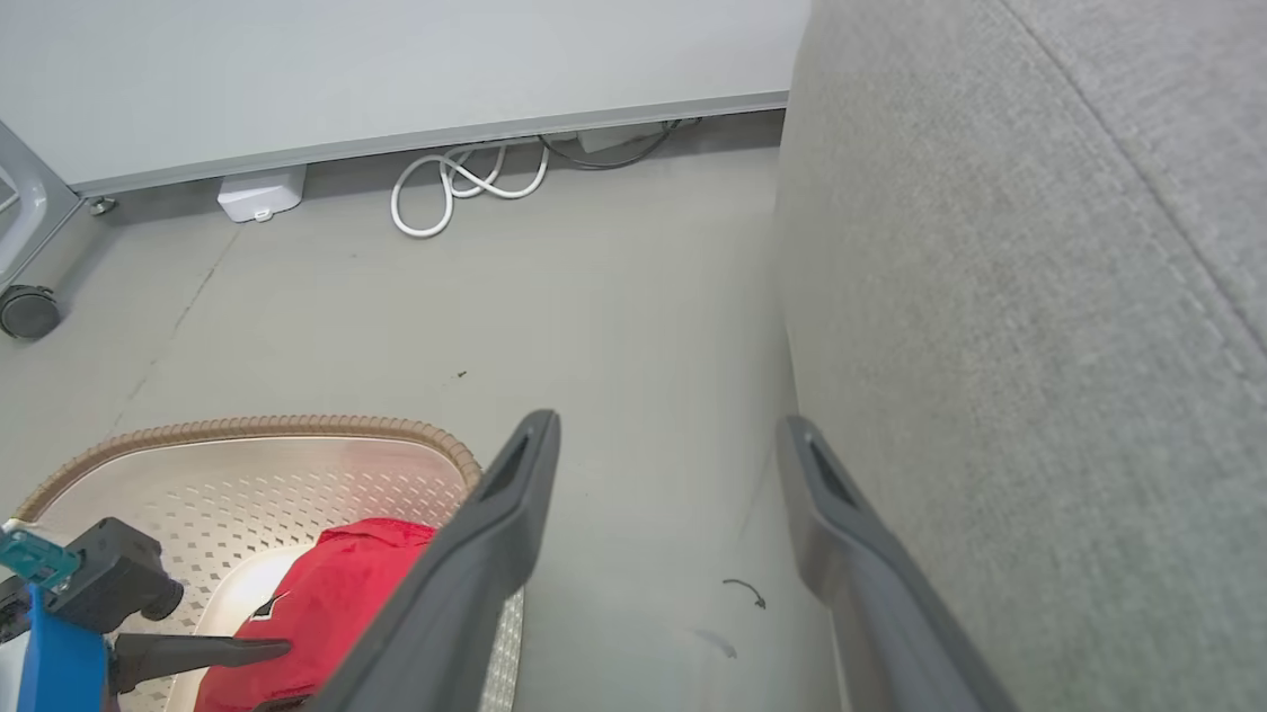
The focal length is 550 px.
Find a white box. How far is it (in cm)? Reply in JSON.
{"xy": [262, 193], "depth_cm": 67.4}
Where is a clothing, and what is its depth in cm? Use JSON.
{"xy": [328, 586], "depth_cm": 30.5}
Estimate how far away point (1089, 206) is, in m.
0.118
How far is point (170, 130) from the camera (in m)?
0.595
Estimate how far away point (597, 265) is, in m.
0.590
